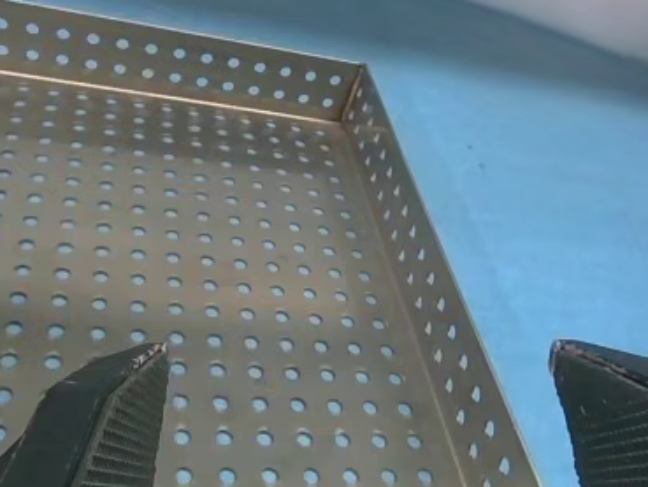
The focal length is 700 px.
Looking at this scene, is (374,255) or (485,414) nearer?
(485,414)

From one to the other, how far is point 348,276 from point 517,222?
5.92 inches

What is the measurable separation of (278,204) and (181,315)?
0.327 ft

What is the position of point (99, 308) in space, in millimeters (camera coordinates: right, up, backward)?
(-91, -27, -277)

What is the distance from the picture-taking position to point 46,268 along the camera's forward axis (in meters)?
0.283

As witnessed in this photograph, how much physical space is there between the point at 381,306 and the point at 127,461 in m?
0.260

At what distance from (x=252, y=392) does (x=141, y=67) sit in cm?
21.0

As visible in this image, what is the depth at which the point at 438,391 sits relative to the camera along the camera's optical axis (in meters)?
0.302

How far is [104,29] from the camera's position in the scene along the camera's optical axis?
1.190ft

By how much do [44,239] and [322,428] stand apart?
143mm

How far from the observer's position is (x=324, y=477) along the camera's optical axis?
25.3 cm

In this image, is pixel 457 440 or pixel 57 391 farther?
pixel 457 440

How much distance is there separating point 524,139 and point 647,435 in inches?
18.84

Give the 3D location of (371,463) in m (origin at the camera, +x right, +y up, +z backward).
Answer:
(0.018, -0.085, -0.265)

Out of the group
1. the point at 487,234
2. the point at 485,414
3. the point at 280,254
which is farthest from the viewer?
the point at 487,234

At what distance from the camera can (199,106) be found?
415 millimetres

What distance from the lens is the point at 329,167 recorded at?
0.410 metres

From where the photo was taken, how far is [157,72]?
39.6 cm

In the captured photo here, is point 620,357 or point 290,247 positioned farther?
point 290,247

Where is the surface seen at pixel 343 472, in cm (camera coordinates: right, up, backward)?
(0.7, -8.6, -25.8)

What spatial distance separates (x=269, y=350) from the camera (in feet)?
0.954

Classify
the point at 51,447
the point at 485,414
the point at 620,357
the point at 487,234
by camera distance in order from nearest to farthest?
the point at 51,447 → the point at 620,357 → the point at 485,414 → the point at 487,234

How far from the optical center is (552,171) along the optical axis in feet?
1.683
